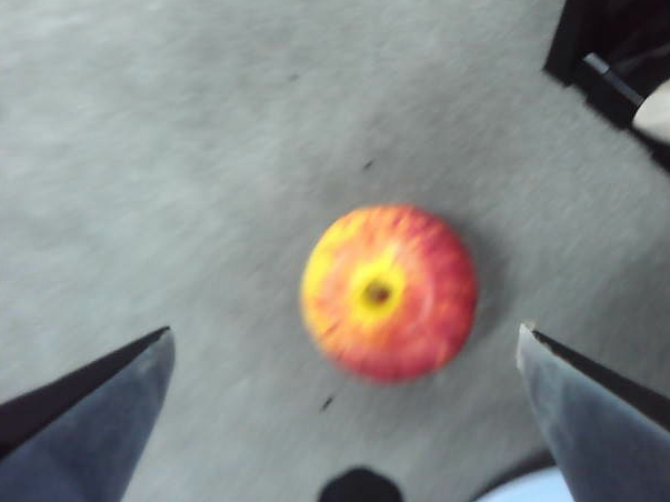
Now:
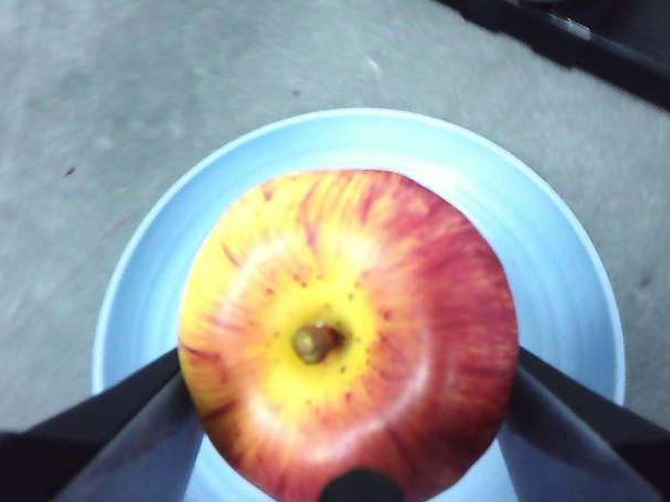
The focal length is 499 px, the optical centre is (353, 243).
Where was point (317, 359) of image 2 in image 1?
moved
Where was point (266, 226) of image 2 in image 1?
moved
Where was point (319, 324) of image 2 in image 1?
moved
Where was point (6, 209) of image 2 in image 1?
[269, 430]
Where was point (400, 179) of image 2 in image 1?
moved
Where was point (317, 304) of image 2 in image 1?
moved
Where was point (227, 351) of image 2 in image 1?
moved
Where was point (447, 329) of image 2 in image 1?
moved
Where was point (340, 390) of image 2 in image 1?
moved
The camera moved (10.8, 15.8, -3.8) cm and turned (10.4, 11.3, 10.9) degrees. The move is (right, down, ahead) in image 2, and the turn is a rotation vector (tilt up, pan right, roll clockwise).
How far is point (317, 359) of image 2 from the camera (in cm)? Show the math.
In image 1: it moved, so can't triangulate
Depth by eye ≈ 8.7 cm
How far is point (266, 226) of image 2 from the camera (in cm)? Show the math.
In image 1: it moved, so can't triangulate
Depth by eye ≈ 9.4 cm
